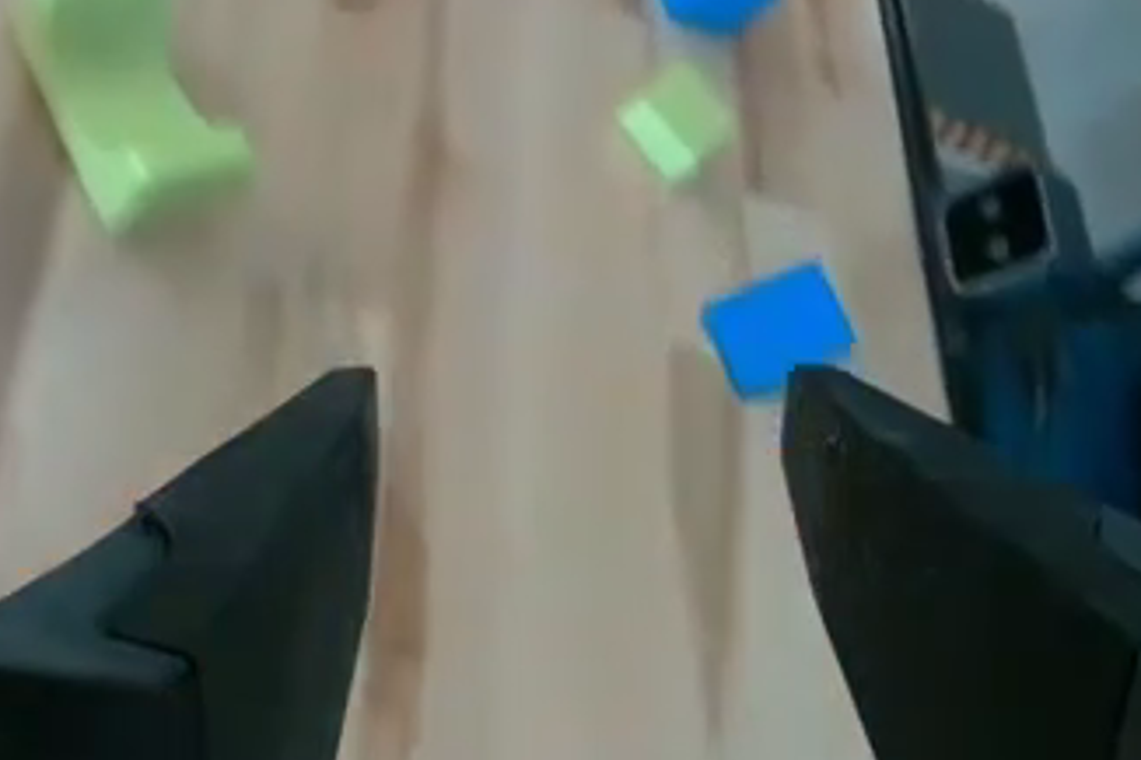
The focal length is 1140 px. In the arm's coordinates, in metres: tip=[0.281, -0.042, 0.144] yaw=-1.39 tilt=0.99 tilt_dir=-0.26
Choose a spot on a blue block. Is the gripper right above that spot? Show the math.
Blue block: at (778, 327)
Where the gripper would land: (118, 654)
Gap right in the image ≈ 0.185 m
Gap up in the image ≈ 0.110 m
Image right, in the arm's axes = (cos(yaw), sin(yaw)) = (cos(-1.39), sin(-1.39)) = (0.180, -0.984)
Image up, in the arm's axes = (-sin(yaw), cos(yaw)) = (0.984, 0.180)
Move = gap right · image right + gap up · image up = 0.185 · (0.180, -0.984) + 0.110 · (0.984, 0.180) = (0.142, -0.162) m
New position = tip + move = (0.281, -0.042) + (0.142, -0.162) = (0.423, -0.204) m
Distance to move = √(0.142² + (-0.162)²) = 0.215 m
Lined up (within 0.02 m)? 0.215 ≥ 0.02, so no
